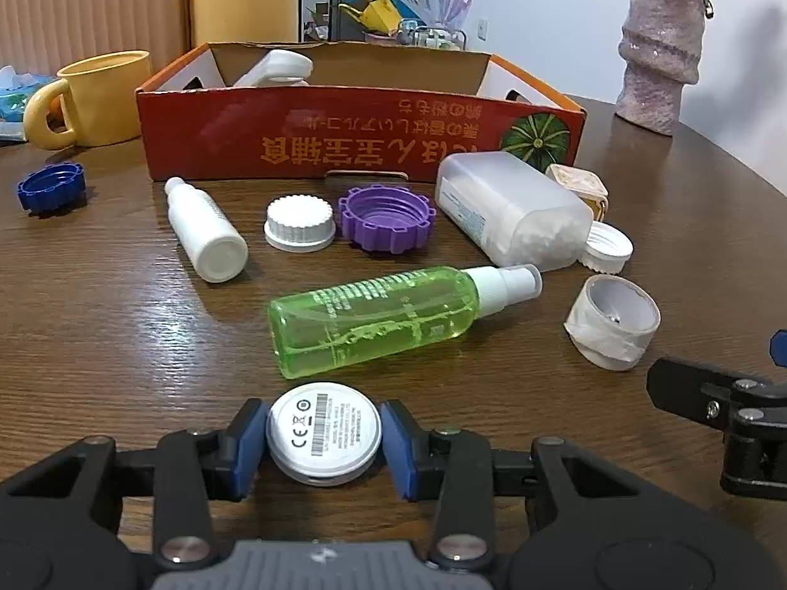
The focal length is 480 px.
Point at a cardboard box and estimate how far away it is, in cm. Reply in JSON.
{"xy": [378, 108], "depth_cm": 29.7}
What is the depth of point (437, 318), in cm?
18.9
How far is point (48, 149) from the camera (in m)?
0.38
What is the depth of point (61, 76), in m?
0.36
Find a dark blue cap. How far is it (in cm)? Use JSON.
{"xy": [68, 176], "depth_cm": 31.8}
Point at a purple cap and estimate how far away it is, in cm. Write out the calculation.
Location: (392, 219)
Opposite edges: (339, 213), (433, 225)
Size in pixels = sqrt((433 - 339)^2 + (225 - 213)^2) = 95 px
Real size ≈ 5.1 cm
Distance = focal length * real size / size in pixels = 480 * 5.1 / 95 = 25.8 cm
